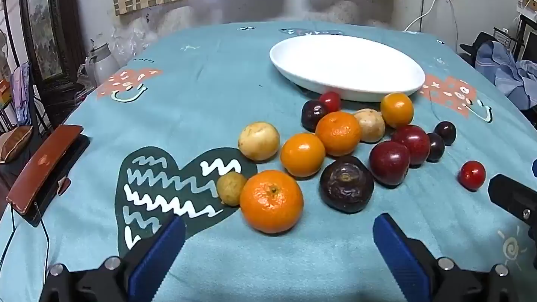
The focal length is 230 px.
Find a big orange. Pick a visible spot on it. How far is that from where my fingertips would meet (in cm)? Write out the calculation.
Where the fingertips would meet: at (277, 209), depth ~ 13.1 cm
Big orange: at (271, 202), depth ~ 14.9 cm
Ahead = object depth - fingertip depth = 14.9 - 13.1 = 1.8 cm
Right of the fingertips ~ -0.4 cm
Down from the fingertips ~ 0.0 cm
Total distance = sqrt(ahead**2 + right**2 + down**2) = sqrt(1.8**2 + (-0.4)**2 + 0.0**2) = 1.8 cm
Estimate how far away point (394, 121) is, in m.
0.217
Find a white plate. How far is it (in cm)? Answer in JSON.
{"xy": [365, 70], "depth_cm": 36.4}
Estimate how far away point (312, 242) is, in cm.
15.6
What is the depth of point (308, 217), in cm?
17.3
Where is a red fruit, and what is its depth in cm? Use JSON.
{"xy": [410, 135], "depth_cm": 19.5}
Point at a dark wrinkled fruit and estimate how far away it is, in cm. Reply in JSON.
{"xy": [346, 182], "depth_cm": 17.6}
